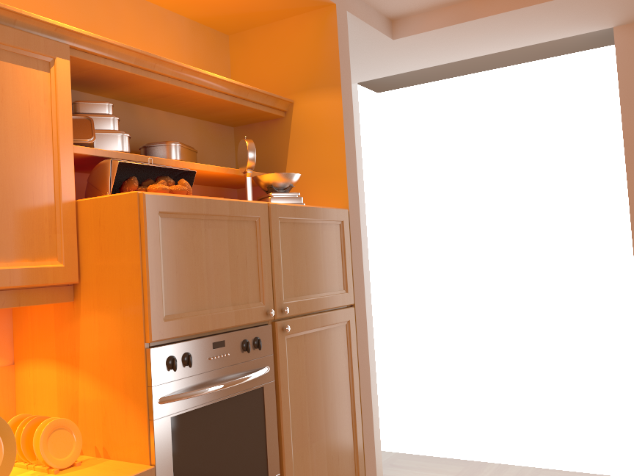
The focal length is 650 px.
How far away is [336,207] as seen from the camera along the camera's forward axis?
2842 millimetres

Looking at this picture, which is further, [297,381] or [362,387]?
[362,387]

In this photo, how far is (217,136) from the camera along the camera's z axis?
9.91ft

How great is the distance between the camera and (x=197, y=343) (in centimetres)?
193

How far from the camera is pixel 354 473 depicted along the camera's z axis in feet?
8.87

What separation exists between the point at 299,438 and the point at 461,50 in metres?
2.32

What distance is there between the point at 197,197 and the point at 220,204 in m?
0.11

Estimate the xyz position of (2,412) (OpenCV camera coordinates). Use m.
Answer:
(-0.97, 0.54, 2.02)

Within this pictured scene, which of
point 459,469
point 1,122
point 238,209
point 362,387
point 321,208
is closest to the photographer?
point 1,122

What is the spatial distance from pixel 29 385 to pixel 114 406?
38 centimetres

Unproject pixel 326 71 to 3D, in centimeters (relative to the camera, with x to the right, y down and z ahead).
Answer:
(4, -74, 287)

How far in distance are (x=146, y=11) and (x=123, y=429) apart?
171 cm

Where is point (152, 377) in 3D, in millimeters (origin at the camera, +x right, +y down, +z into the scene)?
(-445, 377, 1770)

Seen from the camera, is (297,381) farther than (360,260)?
No

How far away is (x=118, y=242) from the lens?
6.00ft

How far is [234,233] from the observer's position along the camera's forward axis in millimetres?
2129

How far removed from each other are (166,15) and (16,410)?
66.6 inches

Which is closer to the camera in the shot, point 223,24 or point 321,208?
point 321,208

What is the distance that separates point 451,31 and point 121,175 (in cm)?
197

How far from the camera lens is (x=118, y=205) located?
183 cm

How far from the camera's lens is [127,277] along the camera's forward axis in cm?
181

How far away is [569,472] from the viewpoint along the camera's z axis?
431 centimetres

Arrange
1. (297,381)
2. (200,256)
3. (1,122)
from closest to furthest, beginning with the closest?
(1,122) < (200,256) < (297,381)
